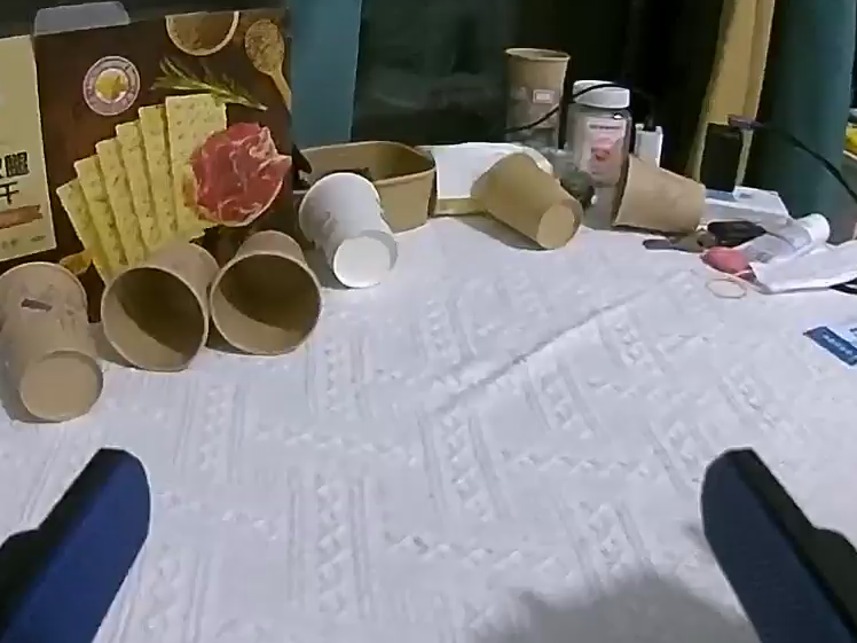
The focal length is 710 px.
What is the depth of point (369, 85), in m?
1.578
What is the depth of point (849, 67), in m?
1.044
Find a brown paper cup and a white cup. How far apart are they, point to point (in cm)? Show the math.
Brown paper cup: at (268, 299), depth ≈ 49.6 cm
White cup: at (338, 217), depth ≈ 56.4 cm
Gap in the image plane ≈ 7.6 cm
Depth gap = 56.4 - 49.6 = 6.8 cm
Straight-line distance = √(gap in the image plane² + depth gap²) = √(7.6² + 6.8²) = 10.2 cm
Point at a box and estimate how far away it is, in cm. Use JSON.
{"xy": [89, 114], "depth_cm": 43.8}
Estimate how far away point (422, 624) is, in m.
0.279
